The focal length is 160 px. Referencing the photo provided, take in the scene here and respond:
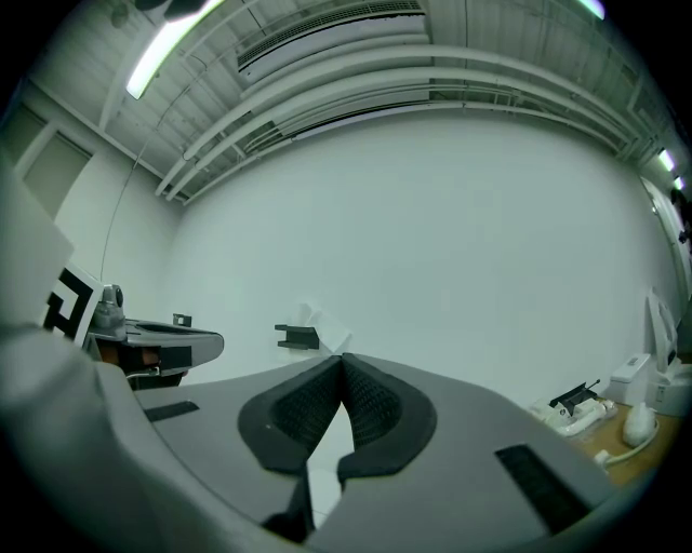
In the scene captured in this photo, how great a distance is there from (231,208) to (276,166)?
0.51m

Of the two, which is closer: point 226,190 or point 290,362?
point 290,362

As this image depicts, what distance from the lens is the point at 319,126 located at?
3.268 ft

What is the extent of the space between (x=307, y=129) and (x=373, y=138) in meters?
0.60

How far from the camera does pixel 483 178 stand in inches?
24.59

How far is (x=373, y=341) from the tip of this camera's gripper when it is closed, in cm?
53.6

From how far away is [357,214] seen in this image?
0.77 meters

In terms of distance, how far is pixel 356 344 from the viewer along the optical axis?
1.980 feet

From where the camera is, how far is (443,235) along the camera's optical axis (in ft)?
2.02

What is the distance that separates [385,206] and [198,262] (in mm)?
1498

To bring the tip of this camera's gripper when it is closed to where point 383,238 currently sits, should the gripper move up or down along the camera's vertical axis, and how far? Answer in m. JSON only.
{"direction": "up", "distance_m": 0.210}

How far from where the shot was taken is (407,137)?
845mm

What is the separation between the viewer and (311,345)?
0.65 m

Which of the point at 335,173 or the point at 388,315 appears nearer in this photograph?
the point at 388,315

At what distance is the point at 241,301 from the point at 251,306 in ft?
0.29

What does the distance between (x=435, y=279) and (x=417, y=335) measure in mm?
222

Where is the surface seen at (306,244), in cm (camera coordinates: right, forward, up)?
(-18.8, 80.3, 14.8)

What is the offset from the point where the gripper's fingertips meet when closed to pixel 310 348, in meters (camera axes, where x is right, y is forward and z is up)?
(-0.131, 0.539, -0.259)

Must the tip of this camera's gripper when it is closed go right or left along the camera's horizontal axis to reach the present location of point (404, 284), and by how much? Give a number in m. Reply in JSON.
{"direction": "right", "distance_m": 0.243}

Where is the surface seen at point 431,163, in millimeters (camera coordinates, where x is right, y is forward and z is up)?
(483, 736, 607)

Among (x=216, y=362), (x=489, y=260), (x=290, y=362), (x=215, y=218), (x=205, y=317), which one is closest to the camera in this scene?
(x=489, y=260)

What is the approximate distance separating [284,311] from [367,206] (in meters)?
0.64

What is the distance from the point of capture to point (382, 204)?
0.74 metres

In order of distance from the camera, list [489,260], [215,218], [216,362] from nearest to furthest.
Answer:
[489,260] → [216,362] → [215,218]

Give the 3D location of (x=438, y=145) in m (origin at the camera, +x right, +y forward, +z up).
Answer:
(0.576, 0.763, 0.786)

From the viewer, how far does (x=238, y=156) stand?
4.028ft
